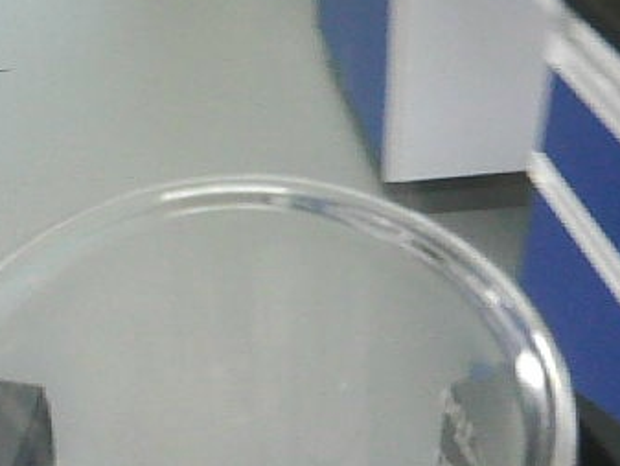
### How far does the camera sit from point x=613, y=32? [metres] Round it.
Looks like 0.81 m.

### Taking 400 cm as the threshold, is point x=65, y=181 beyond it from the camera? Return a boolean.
false

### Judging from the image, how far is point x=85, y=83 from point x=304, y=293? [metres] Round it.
Around 2.37 m.

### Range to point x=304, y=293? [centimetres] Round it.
Depth: 12 cm.

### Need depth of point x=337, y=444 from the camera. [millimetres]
Close to 121 mm.

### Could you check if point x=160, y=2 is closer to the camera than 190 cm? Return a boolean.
false

